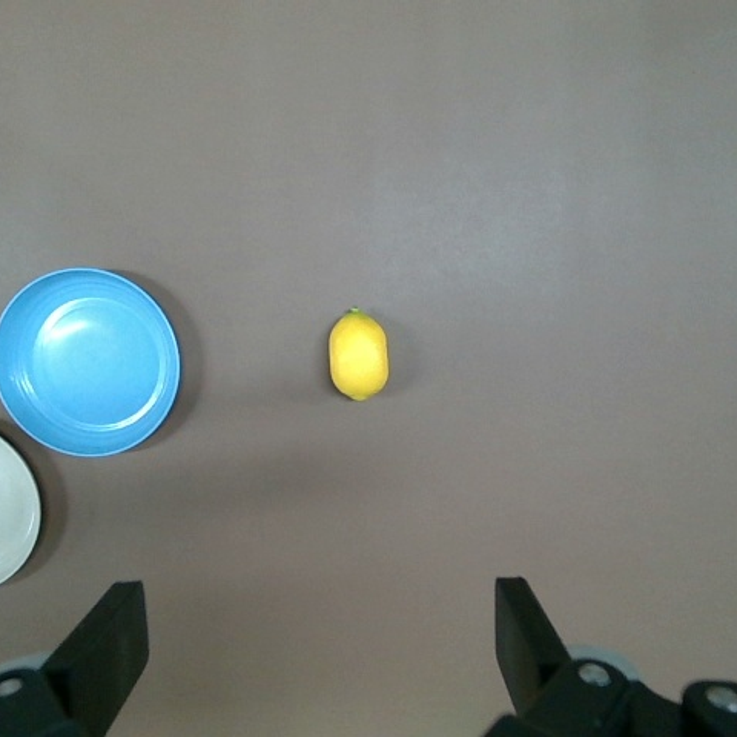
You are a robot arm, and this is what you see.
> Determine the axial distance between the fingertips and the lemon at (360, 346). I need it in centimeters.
41.9 centimeters
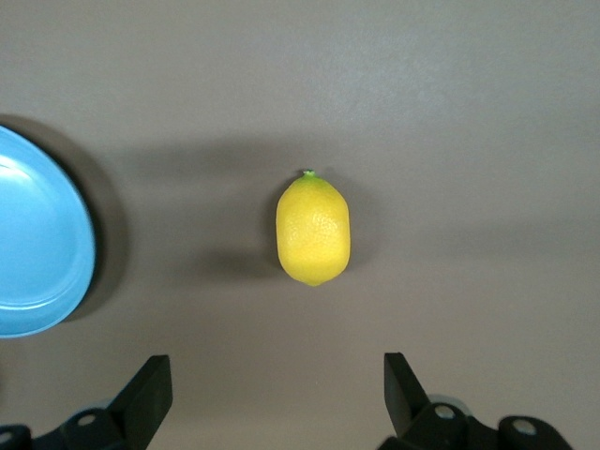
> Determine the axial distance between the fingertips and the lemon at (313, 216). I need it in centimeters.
10.8 centimeters
